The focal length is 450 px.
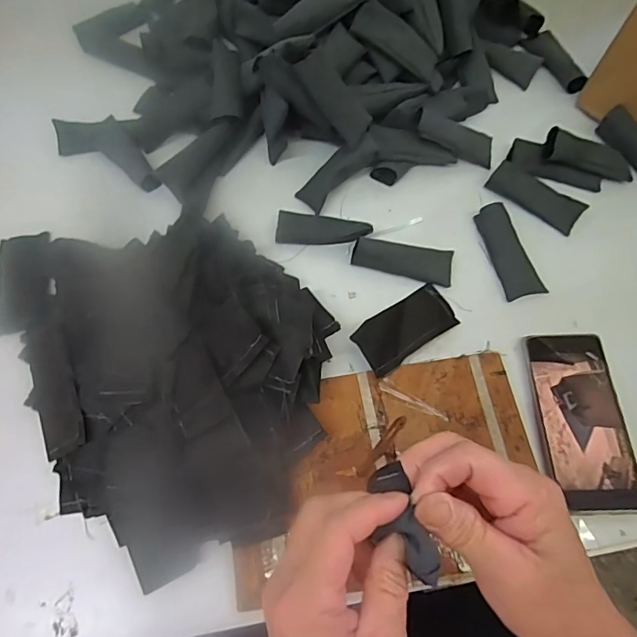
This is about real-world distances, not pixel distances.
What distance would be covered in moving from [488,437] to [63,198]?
0.530 metres

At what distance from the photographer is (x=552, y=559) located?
0.660ft

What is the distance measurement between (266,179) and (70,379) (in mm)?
304

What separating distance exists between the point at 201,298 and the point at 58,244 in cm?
18.5

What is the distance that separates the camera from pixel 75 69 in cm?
60.0

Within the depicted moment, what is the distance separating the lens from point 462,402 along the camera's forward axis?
0.425 meters

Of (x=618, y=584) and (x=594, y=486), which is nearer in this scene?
(x=594, y=486)

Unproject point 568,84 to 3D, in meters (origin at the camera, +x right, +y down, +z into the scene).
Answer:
(0.311, -0.292, 0.578)

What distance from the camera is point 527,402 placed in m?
0.436

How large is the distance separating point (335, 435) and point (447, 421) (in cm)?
10.3

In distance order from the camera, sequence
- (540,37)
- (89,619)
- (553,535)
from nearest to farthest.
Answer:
(553,535), (89,619), (540,37)

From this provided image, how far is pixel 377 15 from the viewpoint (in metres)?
0.494

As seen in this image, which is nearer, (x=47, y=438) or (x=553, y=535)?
(x=553, y=535)

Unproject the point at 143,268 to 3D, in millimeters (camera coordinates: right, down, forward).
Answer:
(-170, -49, 429)

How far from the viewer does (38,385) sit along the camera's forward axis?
16.37 inches

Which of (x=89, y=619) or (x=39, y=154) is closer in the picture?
(x=89, y=619)

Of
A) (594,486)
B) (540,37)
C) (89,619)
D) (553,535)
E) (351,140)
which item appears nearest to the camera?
(553,535)

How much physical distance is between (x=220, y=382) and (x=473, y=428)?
0.764 ft

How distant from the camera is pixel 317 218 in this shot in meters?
0.499

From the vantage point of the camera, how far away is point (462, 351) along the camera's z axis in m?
0.455

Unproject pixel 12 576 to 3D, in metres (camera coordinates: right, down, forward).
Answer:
(-0.260, 0.219, 0.369)

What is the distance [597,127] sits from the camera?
0.550 metres

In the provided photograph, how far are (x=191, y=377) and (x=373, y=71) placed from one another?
39.8cm
